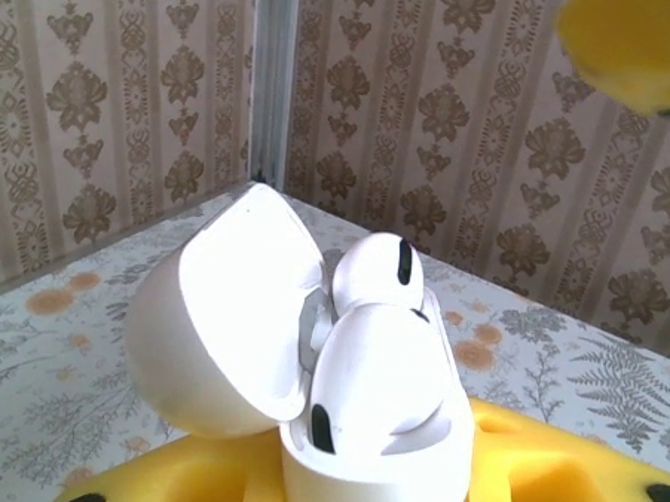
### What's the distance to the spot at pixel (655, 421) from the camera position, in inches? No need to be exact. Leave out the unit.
20

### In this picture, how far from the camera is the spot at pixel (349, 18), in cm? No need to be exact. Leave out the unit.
72

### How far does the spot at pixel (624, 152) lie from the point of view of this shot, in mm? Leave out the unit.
595

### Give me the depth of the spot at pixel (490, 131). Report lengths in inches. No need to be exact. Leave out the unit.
26

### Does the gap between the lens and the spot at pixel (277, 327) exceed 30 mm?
yes

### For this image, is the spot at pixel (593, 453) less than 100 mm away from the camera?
yes

